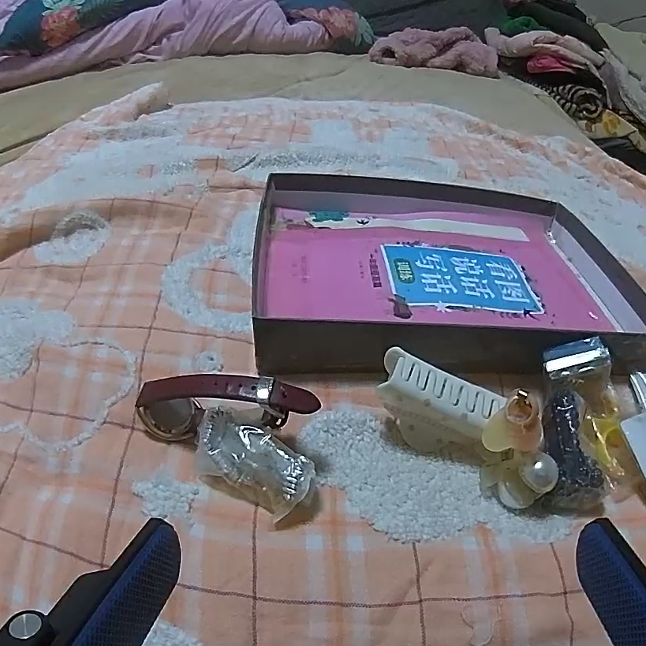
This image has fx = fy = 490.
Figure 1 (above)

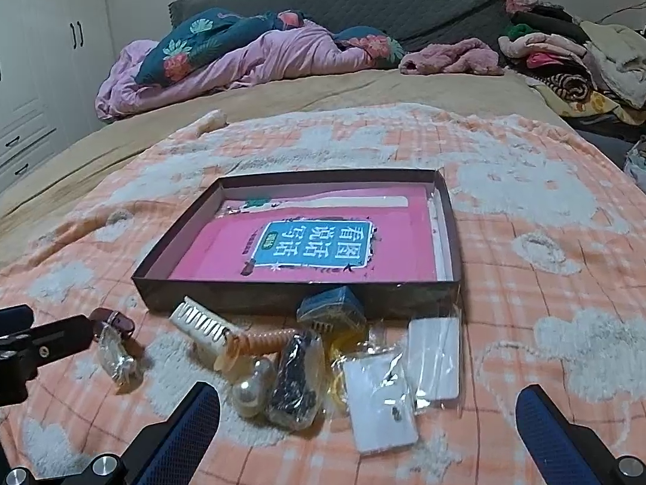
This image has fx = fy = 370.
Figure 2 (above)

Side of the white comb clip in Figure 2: left.
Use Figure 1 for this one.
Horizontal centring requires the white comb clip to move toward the left.
